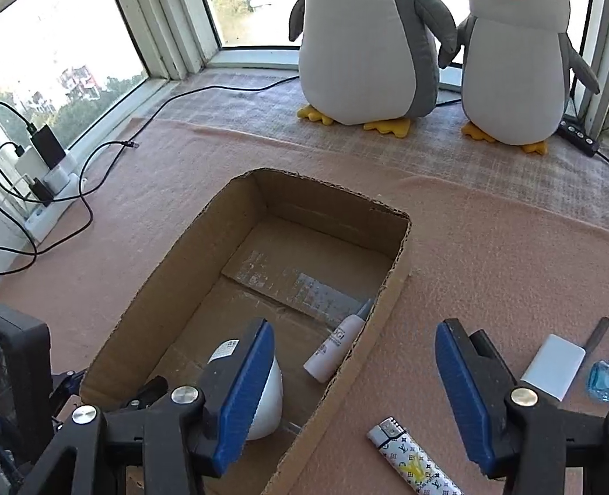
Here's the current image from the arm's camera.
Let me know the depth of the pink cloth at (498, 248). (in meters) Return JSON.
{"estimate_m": 0.287}
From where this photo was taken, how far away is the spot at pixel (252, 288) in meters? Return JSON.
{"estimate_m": 0.318}
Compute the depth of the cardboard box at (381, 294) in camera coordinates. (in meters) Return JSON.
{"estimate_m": 0.221}
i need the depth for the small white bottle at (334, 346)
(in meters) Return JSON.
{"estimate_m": 0.250}
